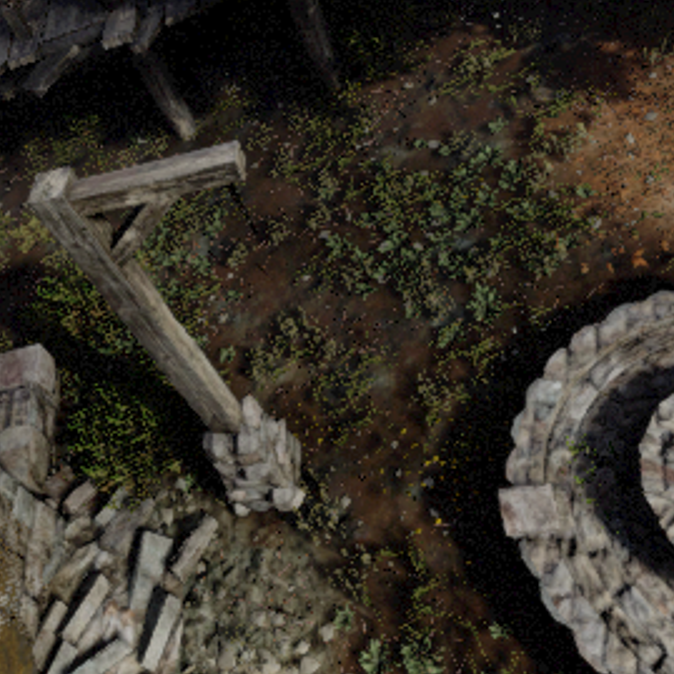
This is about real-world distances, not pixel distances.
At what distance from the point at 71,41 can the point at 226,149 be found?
6.94 metres

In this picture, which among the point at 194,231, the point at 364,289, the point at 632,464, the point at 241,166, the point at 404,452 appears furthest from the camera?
the point at 194,231

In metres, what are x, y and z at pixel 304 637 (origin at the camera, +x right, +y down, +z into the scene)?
(-0.40, 2.79, 8.31)

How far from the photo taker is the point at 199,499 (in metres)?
9.30

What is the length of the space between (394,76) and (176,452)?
6.24 metres

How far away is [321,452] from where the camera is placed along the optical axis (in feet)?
30.1

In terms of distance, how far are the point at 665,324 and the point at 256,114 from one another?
650cm

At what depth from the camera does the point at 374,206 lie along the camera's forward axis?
1067cm

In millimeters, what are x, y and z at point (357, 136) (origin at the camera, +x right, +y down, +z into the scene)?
(265, -2835, 11320)

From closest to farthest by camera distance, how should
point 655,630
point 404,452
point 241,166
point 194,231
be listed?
point 241,166 < point 655,630 < point 404,452 < point 194,231

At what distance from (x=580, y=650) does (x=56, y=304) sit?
780 centimetres

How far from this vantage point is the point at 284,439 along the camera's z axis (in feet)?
29.0

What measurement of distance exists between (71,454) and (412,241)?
504 cm

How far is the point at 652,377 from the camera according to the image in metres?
8.32

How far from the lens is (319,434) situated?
9290 mm

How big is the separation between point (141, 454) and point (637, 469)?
5.00m

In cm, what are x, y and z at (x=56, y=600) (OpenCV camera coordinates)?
(-296, 273, 849)

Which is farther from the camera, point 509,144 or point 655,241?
point 509,144

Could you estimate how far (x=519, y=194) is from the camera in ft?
33.2

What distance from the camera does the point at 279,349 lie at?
9.99 meters

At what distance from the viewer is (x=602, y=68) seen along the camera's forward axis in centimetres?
1071

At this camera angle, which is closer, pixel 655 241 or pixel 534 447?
pixel 534 447

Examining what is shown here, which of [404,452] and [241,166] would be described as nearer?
[241,166]
